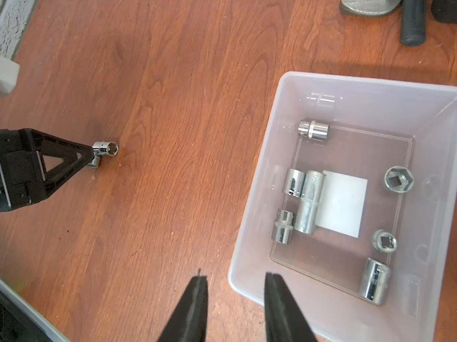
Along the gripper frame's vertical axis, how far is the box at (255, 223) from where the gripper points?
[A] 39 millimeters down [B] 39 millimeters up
A
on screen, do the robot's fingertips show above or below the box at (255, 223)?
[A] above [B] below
B
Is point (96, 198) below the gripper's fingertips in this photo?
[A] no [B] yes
A
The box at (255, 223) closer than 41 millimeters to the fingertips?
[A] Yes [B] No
B
